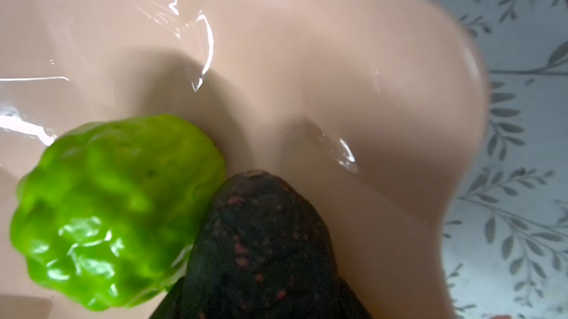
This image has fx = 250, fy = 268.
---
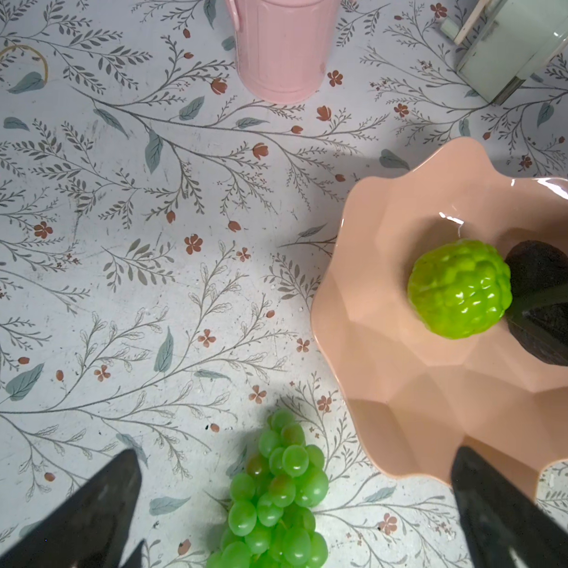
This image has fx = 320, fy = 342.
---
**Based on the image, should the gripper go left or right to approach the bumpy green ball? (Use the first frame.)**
Left

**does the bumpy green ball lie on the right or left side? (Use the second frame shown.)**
Right

